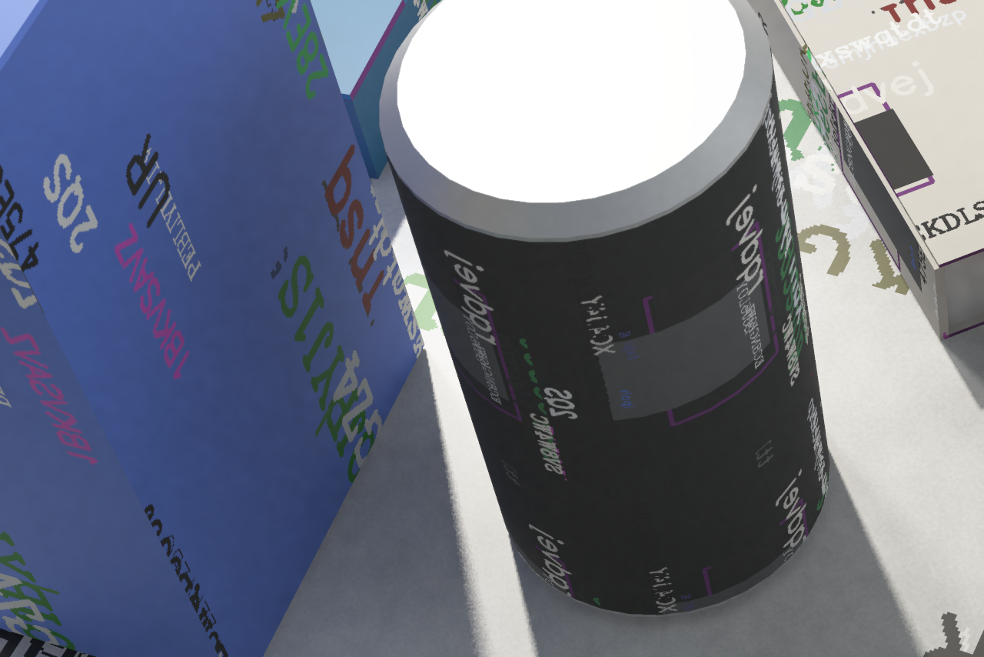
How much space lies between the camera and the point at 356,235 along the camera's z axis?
51.4cm

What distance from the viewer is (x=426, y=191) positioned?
1.384 ft

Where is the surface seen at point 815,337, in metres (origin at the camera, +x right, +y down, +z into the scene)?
(0.067, 0.002, 0.539)

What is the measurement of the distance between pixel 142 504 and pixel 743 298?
111 mm

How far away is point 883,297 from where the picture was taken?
542 millimetres

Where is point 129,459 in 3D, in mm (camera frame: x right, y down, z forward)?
(-63, 23, 450)

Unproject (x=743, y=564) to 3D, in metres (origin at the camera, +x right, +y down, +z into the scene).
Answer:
(0.047, 0.044, 0.492)

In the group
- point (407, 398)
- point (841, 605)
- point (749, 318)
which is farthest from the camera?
point (407, 398)

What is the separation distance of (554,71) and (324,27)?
163mm

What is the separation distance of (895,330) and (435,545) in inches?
4.11

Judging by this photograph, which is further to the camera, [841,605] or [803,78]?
[803,78]

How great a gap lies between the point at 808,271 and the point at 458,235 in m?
0.147

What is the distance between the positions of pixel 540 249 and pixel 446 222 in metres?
0.017

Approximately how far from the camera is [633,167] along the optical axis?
413 millimetres

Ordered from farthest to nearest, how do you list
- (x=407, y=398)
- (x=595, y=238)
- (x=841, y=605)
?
(x=407, y=398), (x=841, y=605), (x=595, y=238)

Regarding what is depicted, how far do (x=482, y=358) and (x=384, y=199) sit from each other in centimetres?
14.0

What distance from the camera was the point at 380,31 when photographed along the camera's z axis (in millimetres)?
578

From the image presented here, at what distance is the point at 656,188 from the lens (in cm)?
41.1

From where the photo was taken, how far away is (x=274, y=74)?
469 mm

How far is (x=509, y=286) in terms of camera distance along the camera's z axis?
42.6 centimetres

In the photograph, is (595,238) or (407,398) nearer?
(595,238)

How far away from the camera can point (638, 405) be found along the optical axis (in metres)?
0.447

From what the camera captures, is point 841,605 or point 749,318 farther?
point 841,605
